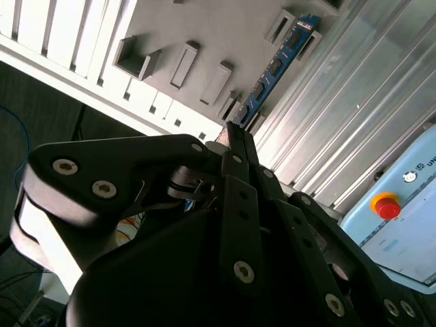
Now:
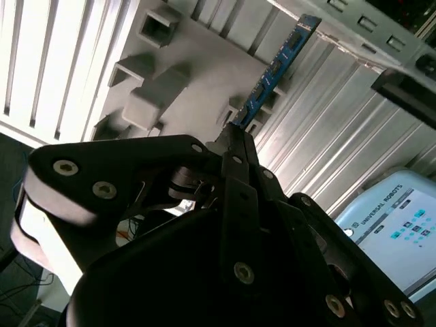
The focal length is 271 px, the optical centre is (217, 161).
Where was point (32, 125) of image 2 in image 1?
[44, 54]
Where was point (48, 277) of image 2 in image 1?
hidden
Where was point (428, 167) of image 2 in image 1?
out of view
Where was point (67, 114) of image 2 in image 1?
[85, 36]
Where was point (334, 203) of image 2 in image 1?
[391, 146]
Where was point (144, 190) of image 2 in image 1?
on the gripper
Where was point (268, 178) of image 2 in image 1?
on the gripper
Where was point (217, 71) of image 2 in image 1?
out of view
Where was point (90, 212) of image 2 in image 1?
on the gripper
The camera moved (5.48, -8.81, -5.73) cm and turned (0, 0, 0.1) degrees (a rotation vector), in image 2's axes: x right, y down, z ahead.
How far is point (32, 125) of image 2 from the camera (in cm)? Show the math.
Match in image 1: (44, 54)
Lens distortion: small
Corrected for the turn = (44, 54) rotated by (0, 0, -0.1) degrees = (44, 54)
Parallax in y = 54 − 125 = -71 px
Pixels from centre = 54 − 161 = -107 px
Depth = (focal length × move down − pixels from centre × move ahead) / parallax = (271 × (-8.81) − (-107) × (-5.73)) / (-71) = (-2387.51 − 613.11) / (-71) = -3000.62 / (-71) = 42.3 cm
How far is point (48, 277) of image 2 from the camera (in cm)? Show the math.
Match in image 1: hidden, so can't triangulate
Depth ≈ 183.9 cm
